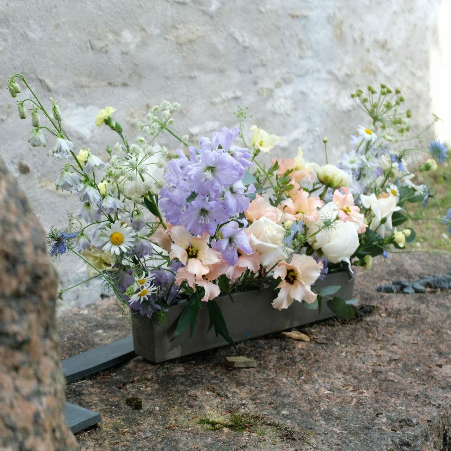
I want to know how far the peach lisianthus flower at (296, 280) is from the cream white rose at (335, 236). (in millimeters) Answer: Approximately 80 millimeters.
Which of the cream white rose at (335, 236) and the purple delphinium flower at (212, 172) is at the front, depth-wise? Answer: The purple delphinium flower.
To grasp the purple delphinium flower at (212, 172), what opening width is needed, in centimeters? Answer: Approximately 5.7 centimeters.
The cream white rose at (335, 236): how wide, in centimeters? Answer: Approximately 6.7 centimeters.
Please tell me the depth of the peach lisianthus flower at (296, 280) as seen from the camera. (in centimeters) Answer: Approximately 108.4 centimeters.
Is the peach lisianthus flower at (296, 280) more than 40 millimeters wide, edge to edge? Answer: Yes.
